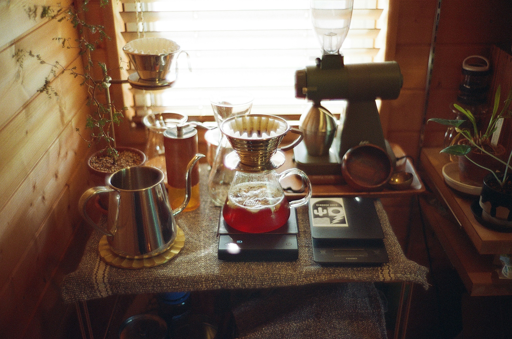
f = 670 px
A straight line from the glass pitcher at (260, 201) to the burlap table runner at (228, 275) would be 13.0 centimetres long.
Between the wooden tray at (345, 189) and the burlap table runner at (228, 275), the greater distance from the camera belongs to the wooden tray.
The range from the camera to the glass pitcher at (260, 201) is 109.0 centimetres.
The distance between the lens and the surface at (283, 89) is 140.7 centimetres.
